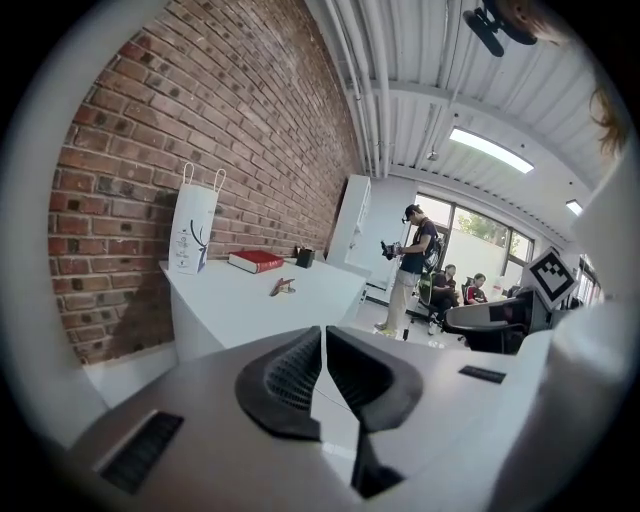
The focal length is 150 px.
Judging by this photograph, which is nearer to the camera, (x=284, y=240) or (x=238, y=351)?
(x=238, y=351)

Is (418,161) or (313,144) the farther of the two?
(418,161)

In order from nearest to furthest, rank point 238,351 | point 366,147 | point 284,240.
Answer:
point 238,351, point 284,240, point 366,147

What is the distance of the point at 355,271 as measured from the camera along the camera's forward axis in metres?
1.824

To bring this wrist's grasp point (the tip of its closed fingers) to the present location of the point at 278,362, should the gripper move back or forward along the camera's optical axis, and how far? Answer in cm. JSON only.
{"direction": "back", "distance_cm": 4.7}

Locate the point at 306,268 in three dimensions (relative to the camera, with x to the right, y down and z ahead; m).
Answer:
(-0.088, 0.087, 0.991)

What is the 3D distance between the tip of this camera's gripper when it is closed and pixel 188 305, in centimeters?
35.1

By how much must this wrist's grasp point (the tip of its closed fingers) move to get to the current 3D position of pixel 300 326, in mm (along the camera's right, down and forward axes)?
(-56, 125, 246)

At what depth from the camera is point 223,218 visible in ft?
1.979

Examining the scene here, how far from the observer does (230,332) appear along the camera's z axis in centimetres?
25.3

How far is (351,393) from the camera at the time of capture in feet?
0.243

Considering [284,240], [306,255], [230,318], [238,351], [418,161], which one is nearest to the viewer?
[238,351]

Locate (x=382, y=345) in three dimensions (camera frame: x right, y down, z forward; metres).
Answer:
(0.036, 0.052, 0.076)

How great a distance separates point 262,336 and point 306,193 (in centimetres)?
111.1

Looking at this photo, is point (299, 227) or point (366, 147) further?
point (366, 147)

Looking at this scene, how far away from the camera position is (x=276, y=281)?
1.981ft

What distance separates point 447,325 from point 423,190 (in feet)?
11.504

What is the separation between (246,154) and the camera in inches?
23.06

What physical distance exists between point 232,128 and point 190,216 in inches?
16.91

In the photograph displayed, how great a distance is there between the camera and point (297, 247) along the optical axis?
4.249 ft

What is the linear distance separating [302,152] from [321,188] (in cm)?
45.6

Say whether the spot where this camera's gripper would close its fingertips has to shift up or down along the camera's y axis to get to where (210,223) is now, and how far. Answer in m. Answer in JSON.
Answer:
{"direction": "up", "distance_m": 0.166}

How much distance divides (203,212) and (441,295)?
114.60 inches

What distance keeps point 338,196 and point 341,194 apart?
0.359ft

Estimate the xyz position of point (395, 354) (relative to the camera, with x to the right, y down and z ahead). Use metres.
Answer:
(0.040, 0.053, 0.067)

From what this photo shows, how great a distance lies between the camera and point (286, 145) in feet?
2.567

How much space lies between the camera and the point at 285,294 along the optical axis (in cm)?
51.0
